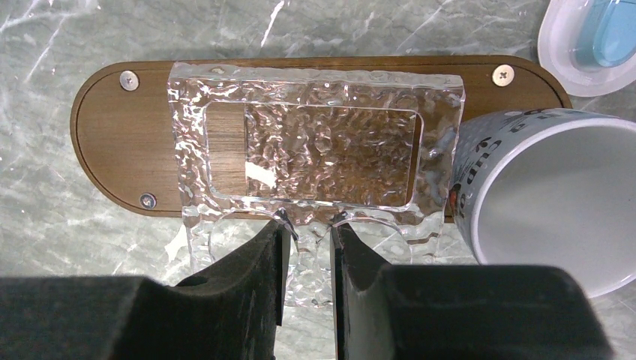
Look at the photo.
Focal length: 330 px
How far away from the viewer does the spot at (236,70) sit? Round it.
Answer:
12 centimetres
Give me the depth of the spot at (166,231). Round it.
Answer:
26 centimetres
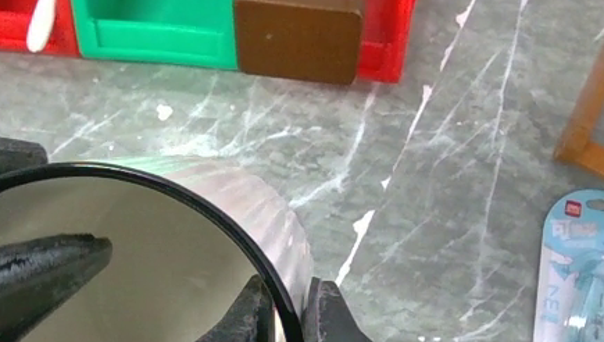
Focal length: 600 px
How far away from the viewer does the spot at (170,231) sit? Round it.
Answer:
16 centimetres
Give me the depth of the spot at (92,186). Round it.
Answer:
14 centimetres
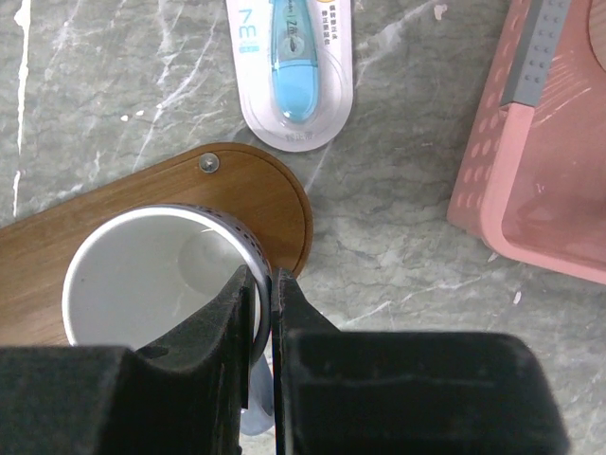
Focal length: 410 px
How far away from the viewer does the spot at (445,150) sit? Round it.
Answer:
26 centimetres
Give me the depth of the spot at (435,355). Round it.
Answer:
3 centimetres
